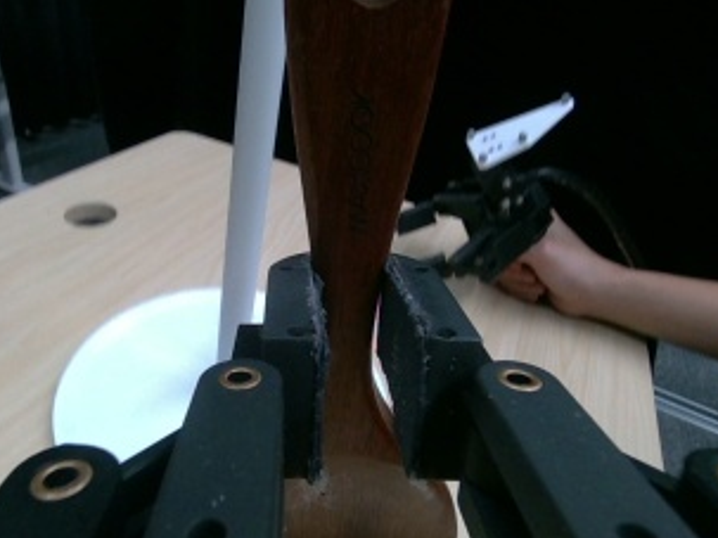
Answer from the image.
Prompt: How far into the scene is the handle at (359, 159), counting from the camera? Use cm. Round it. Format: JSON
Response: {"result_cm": 9}

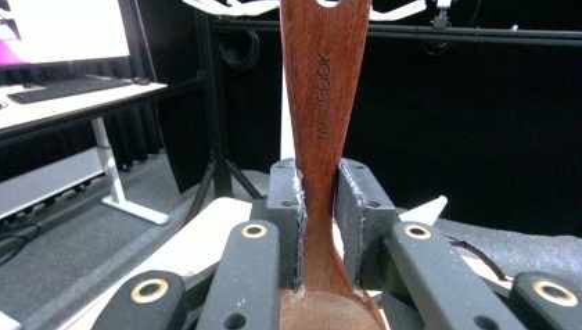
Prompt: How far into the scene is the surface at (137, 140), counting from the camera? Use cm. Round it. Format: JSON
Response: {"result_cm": 236}

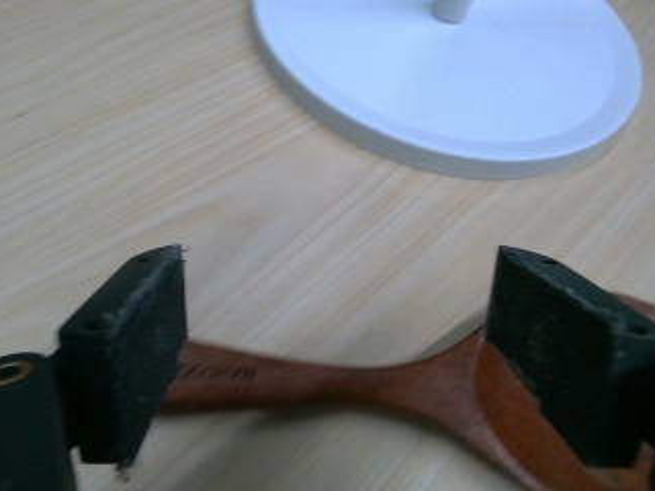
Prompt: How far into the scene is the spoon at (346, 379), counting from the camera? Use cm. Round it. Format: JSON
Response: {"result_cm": 14}

